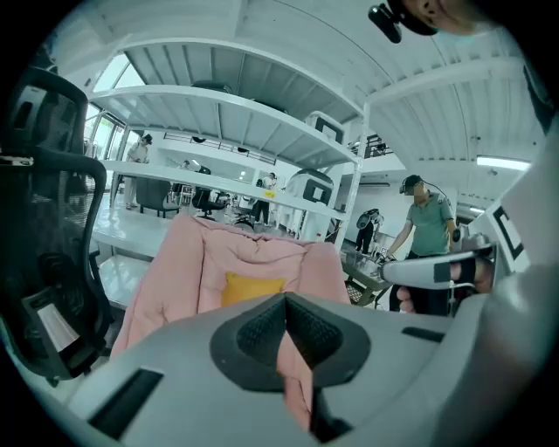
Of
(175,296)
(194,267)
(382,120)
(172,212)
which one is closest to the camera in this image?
(175,296)

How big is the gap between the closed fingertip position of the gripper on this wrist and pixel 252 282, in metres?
0.293

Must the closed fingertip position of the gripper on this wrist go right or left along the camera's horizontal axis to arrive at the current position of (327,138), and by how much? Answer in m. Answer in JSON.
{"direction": "right", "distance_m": 0.264}

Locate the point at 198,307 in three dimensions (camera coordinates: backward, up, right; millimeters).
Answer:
(-344, -271, -274)

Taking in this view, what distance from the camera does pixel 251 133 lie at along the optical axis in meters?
0.820

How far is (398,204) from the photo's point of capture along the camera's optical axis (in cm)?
317.7

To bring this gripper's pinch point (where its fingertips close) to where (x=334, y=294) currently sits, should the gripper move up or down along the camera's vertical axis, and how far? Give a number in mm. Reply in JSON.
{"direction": "down", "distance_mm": 185}

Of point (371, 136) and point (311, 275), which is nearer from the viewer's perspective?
point (311, 275)

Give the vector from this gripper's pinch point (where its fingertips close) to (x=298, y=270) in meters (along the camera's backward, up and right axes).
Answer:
(-0.383, -0.123, 0.052)

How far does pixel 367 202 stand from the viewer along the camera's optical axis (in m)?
4.091

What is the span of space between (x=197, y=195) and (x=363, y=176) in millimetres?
4733

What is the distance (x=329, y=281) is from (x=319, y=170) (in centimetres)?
113.4

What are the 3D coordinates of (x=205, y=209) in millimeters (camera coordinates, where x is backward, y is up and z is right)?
(-2309, 288, -1481)

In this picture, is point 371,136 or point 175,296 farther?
point 371,136

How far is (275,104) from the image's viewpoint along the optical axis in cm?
70.1

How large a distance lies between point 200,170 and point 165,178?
2.120 metres

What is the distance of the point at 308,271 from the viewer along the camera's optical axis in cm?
48.1

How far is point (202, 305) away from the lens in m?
0.352

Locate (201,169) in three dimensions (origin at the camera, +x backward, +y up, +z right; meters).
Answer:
(-2.147, 1.043, -1.538)

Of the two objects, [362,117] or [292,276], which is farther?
[362,117]

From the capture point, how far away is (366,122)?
0.773 m

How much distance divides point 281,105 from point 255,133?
26.9cm

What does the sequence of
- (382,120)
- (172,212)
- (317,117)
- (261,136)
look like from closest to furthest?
1. (317,117)
2. (261,136)
3. (172,212)
4. (382,120)

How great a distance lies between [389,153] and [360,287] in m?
3.814

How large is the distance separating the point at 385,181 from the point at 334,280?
471.1cm

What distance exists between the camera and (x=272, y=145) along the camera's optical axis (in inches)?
38.34

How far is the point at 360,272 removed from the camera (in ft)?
2.925
